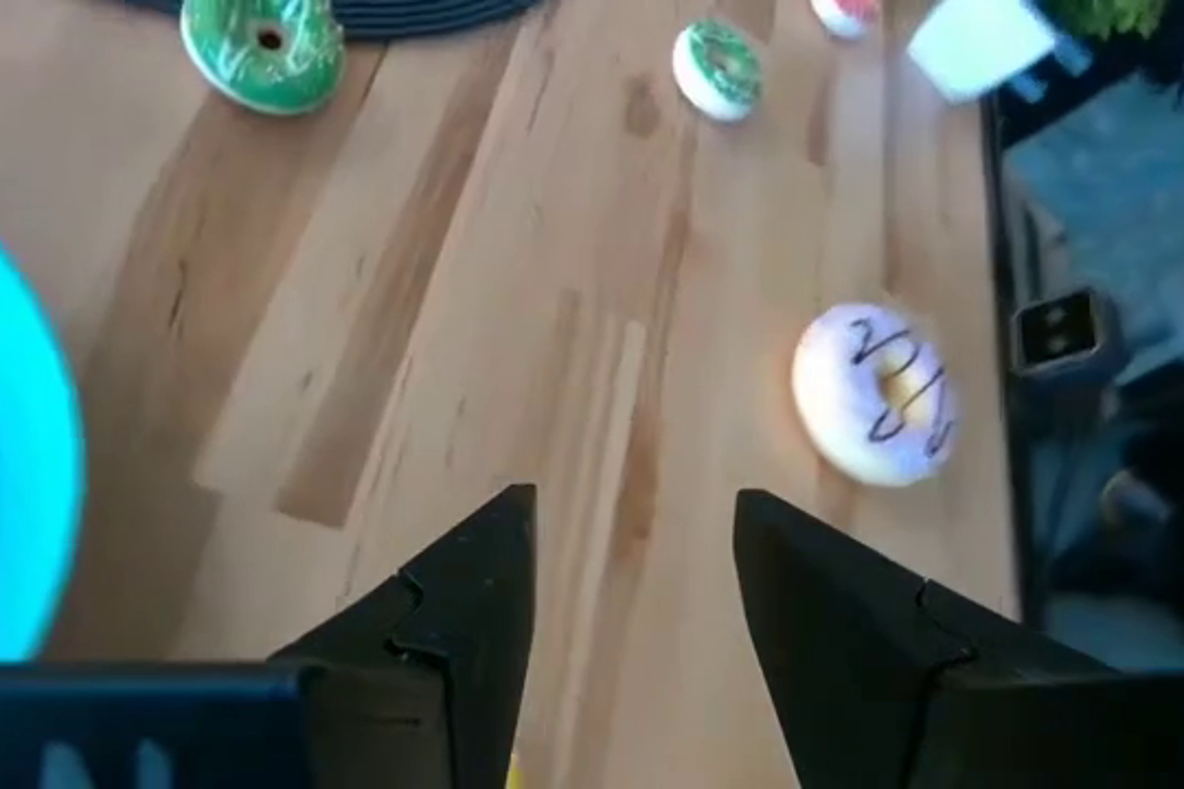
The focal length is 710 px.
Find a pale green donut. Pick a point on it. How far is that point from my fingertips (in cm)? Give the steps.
Where the fingertips would meet: pixel (652, 524), depth ≈ 11.0 cm
Pale green donut: pixel (266, 51), depth ≈ 22.7 cm
Ahead = object depth - fingertip depth = 22.7 - 11.0 = 11.7 cm
Right of the fingertips ≈ -11.4 cm
Down from the fingertips ≈ -13.2 cm
Total distance = √(ahead² + right² + down²) = √(11.7² + (-11.4)² + (-13.2)²) = 21.0 cm
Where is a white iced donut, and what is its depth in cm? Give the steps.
Location: (875, 397)
Edge pixels: (807, 329), (941, 463)
Size in the image = √((941 - 807)² + (463 - 329)²) = 190 px
True size ≈ 8.3 cm
Distance = focal length × true size / size in the image = 710 × 8.3 / 190 = 31.0 cm
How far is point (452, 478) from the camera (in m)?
0.234
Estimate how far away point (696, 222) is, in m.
0.326
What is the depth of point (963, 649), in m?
0.061
